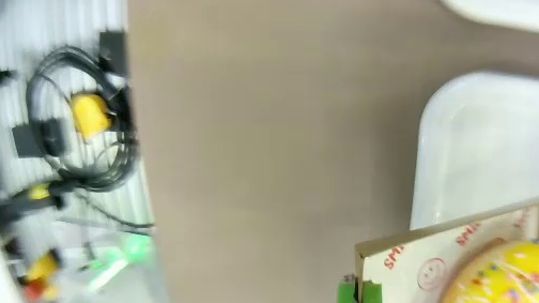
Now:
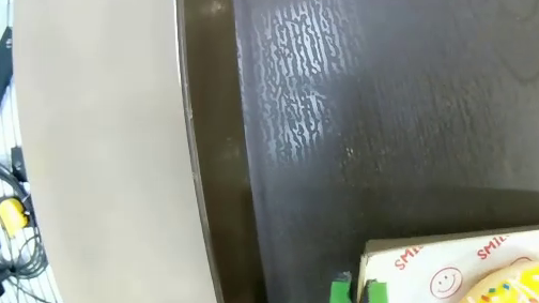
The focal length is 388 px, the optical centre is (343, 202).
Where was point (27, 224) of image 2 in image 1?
[110, 127]
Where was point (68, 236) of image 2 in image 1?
[185, 151]
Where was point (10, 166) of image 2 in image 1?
[95, 55]
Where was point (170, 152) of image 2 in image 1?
[374, 58]
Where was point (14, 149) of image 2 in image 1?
[104, 35]
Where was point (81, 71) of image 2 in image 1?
out of view
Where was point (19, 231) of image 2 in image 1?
[98, 135]
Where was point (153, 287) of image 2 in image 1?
[300, 233]
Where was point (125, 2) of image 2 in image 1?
out of view
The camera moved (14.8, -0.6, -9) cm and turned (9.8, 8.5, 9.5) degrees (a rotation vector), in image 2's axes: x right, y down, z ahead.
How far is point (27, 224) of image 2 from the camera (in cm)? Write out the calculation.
Match in image 1: (110, 127)
Lens distortion: too large to triangulate
Estimated depth ≈ 51.5 cm
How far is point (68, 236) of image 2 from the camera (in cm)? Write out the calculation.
Match in image 1: (185, 151)
Lens distortion: too large to triangulate
Estimated depth ≈ 39.2 cm
